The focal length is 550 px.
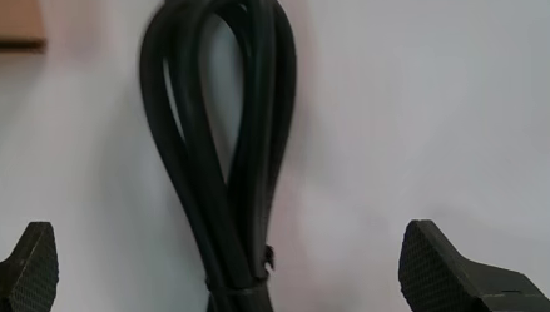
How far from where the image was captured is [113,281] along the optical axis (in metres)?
0.193

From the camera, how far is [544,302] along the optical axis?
0.120 meters

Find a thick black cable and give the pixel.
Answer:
(236, 209)

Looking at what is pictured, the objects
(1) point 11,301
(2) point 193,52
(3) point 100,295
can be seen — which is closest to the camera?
(1) point 11,301

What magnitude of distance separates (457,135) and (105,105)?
0.363 ft

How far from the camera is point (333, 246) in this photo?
0.177 meters

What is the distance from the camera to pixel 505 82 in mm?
161

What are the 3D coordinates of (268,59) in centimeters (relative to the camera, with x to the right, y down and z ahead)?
(-0.2, -2.6, 15.0)

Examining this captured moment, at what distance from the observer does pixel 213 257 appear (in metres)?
0.150

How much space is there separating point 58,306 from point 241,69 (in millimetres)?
117

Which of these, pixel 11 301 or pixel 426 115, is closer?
pixel 11 301

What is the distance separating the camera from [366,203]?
17.3 cm

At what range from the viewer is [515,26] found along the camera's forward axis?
0.519ft

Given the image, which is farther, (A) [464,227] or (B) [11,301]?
(A) [464,227]

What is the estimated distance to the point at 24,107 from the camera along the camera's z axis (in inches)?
7.33

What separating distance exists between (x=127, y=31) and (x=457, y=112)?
10.3 cm

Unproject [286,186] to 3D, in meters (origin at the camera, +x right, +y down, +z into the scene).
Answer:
(0.003, 0.010, 0.176)
